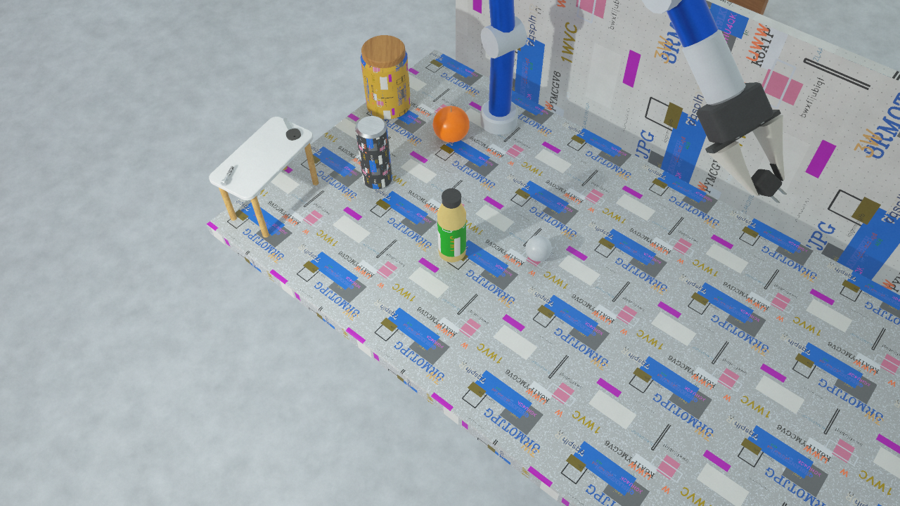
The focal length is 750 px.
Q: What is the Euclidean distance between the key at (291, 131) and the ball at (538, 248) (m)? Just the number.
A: 0.46
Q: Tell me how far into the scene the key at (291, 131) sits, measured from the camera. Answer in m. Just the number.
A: 1.26
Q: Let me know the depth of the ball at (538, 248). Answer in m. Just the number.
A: 1.21
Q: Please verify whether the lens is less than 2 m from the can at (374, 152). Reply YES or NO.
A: YES
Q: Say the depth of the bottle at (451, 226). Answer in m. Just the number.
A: 1.17
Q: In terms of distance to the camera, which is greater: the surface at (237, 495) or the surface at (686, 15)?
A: surface at (237, 495)
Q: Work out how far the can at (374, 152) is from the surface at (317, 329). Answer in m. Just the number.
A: 0.87
